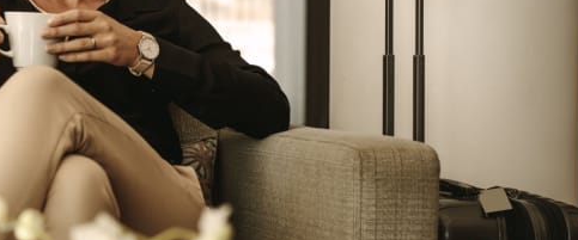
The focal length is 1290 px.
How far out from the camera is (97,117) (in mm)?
1741

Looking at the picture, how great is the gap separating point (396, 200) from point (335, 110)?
2136 millimetres

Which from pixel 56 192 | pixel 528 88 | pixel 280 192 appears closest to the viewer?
pixel 56 192

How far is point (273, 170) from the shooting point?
1.98m

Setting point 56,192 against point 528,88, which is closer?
point 56,192

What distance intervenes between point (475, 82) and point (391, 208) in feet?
5.38

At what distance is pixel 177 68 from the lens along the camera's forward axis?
2003 millimetres

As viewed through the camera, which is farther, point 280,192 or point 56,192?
point 280,192

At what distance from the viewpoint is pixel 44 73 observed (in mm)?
1706

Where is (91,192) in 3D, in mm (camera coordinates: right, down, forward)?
(-250, 92, 1624)

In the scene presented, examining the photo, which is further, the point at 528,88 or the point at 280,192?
the point at 528,88

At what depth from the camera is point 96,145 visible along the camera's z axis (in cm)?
173

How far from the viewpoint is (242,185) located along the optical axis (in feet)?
6.91

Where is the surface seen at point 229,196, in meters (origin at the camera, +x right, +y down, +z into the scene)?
(-0.10, 0.13, 2.16)

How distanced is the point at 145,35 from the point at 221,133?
0.33 metres

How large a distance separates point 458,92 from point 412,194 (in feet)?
5.36

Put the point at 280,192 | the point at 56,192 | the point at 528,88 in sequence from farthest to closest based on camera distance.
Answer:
the point at 528,88, the point at 280,192, the point at 56,192

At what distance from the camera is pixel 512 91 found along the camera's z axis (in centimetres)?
331

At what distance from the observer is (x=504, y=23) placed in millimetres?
3283

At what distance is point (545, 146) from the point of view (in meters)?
3.33

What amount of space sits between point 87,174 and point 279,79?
11.1ft

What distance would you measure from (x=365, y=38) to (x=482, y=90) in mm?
502

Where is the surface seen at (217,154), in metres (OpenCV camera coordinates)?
(-0.12, 0.06, 2.21)
